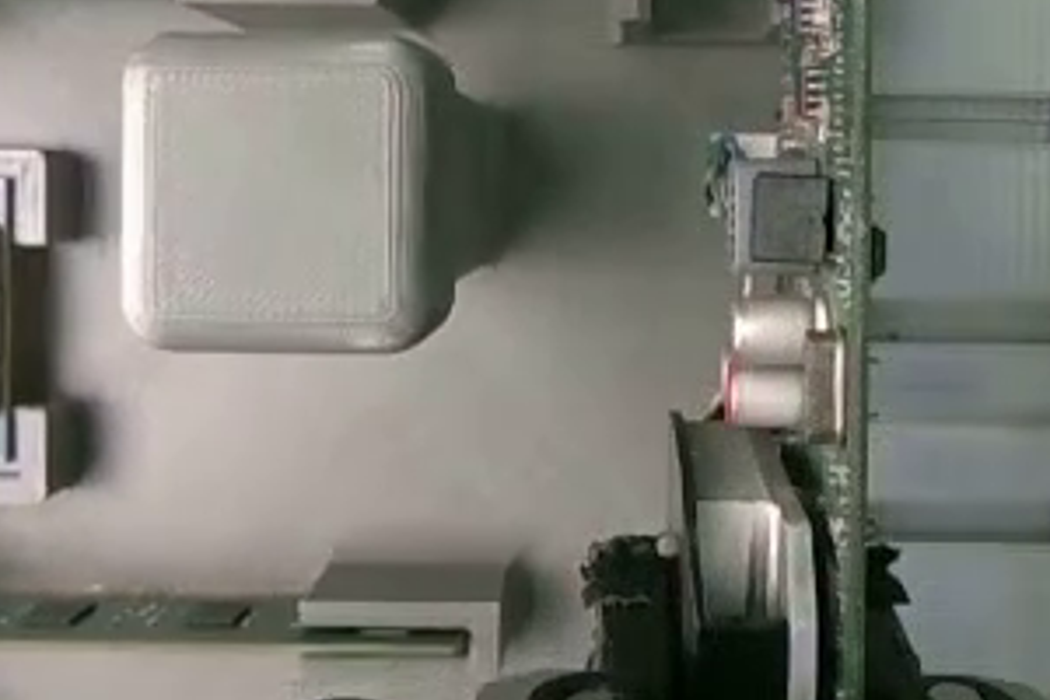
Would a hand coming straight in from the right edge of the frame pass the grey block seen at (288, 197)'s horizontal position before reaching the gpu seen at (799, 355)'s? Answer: No.
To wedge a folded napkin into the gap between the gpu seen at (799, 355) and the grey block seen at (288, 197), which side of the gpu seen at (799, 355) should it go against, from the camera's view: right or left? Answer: Left.
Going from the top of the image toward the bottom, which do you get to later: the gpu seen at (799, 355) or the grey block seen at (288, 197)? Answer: The gpu.
